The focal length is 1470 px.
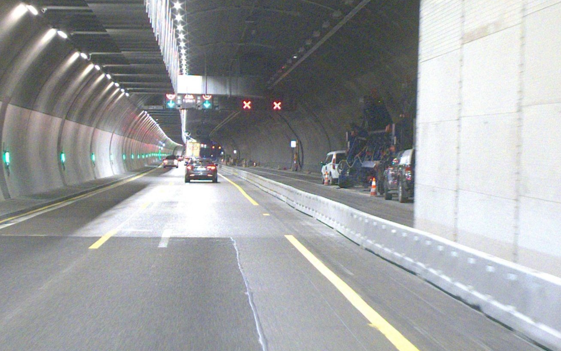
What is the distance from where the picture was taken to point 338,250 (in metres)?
23.3

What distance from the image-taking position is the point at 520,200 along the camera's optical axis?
1750 cm

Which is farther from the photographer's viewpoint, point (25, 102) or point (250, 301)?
point (25, 102)

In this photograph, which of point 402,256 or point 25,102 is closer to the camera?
point 402,256

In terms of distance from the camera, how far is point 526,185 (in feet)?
56.0

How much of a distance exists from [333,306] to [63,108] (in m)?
45.2

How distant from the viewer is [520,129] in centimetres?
1761

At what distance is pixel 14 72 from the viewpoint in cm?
4207

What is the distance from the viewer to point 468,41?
2140 centimetres

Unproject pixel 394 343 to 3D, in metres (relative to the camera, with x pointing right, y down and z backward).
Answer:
(0.91, 1.34, -11.85)

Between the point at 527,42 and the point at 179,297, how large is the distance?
5159 millimetres

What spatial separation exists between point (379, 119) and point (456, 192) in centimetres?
5187

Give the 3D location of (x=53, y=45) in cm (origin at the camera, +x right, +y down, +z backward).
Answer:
(-708, -403, -4567)

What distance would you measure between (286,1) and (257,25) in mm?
11249

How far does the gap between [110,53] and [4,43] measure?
1922cm

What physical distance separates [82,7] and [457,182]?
1884 cm

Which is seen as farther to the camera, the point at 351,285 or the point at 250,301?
the point at 351,285

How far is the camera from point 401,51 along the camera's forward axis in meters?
63.2

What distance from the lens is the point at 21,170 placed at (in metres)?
46.9

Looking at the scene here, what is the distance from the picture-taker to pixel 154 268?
63.9 ft

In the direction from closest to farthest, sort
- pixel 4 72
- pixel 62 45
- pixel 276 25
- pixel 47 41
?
pixel 4 72 → pixel 47 41 → pixel 62 45 → pixel 276 25

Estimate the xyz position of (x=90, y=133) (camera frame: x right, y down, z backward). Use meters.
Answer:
(-9.59, -2.10, -74.02)

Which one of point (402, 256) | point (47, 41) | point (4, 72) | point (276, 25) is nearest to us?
point (402, 256)
